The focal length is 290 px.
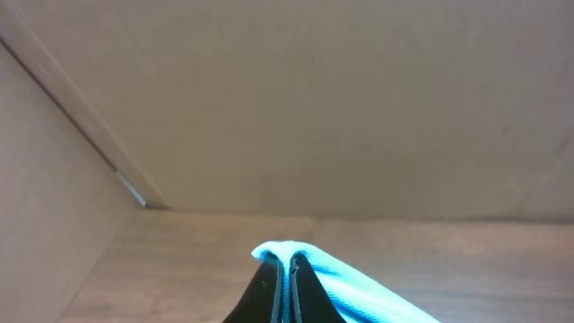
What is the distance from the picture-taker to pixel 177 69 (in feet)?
1.477

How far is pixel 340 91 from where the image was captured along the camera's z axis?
44.0cm

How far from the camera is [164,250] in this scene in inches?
26.94

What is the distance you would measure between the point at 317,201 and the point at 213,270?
26.9 cm

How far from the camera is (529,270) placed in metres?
0.531

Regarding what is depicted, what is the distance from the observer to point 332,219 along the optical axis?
68.4 cm

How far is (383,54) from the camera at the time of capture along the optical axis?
390 millimetres

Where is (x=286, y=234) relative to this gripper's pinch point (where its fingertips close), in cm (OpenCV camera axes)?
(-0.3, 13.2, 57.4)

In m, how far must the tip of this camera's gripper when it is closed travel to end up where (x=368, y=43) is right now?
0.361

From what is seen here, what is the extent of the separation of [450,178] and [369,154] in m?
0.166

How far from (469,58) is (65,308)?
867 mm

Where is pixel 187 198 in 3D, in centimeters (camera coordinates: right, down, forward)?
(-24.8, 9.0, 72.2)

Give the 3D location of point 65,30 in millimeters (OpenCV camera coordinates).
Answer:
(-329, -195, 427)

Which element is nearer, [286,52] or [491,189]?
[286,52]

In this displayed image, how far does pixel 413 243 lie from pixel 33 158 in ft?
2.482

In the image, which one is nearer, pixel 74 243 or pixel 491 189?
pixel 491 189

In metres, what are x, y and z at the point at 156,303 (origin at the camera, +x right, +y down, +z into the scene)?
(-0.268, 0.287, 0.588)

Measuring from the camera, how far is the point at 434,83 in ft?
1.352

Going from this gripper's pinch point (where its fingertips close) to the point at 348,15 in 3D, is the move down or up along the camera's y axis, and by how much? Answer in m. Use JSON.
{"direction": "up", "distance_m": 0.216}

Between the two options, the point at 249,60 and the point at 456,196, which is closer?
the point at 249,60

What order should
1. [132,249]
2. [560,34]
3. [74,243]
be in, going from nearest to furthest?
[560,34]
[74,243]
[132,249]

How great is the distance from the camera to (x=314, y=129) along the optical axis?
0.501m

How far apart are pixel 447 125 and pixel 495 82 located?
86 mm

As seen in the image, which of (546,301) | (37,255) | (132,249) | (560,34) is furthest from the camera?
(132,249)

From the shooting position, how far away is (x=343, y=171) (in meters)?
0.568

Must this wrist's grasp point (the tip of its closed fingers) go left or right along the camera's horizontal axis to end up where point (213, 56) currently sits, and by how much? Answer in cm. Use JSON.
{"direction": "left", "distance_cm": 10.8}
